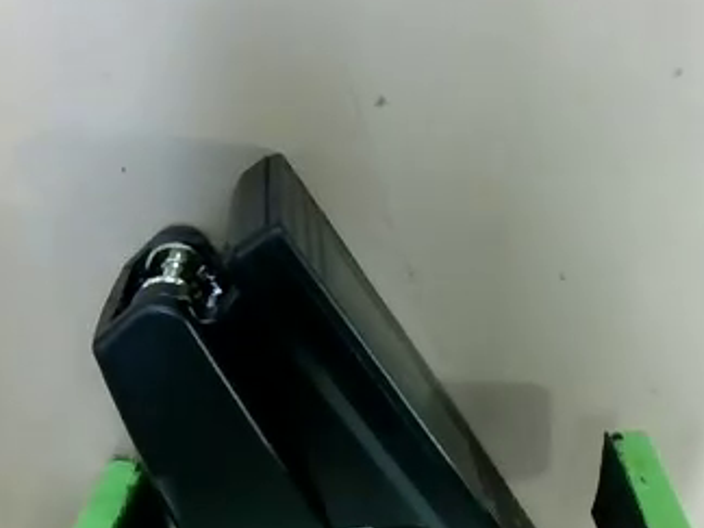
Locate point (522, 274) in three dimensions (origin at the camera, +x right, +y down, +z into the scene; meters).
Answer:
(0.030, 0.002, 0.137)

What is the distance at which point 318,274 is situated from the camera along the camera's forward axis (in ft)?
0.334

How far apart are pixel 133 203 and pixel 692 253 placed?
10.1 centimetres

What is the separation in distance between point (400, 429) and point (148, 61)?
6.6cm

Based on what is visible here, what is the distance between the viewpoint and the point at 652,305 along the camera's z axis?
0.144m

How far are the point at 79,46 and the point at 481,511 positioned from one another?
0.094 meters

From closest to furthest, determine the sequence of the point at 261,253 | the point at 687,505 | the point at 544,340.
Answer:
the point at 261,253
the point at 544,340
the point at 687,505

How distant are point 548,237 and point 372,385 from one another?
0.047 m

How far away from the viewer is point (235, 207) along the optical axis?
0.114 meters

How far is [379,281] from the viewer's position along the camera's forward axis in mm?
133

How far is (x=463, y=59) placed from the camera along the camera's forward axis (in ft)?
0.400

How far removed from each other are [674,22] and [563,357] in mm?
64

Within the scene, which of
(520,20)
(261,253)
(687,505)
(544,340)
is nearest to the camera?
(261,253)

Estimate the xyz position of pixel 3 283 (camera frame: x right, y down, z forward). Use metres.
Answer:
(-0.058, 0.003, 0.123)

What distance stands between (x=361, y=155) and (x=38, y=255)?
0.180 feet

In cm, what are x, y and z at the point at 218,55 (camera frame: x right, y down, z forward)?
(-2.0, -3.1, 11.6)

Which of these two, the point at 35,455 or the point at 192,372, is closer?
the point at 192,372

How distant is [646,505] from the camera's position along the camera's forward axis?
0.365ft

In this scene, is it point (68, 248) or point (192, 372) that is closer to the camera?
point (192, 372)

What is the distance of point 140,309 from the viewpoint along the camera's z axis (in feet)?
0.327

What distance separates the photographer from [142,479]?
0.133 m

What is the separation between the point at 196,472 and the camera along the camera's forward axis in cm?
11.0

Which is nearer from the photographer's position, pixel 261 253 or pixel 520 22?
pixel 261 253
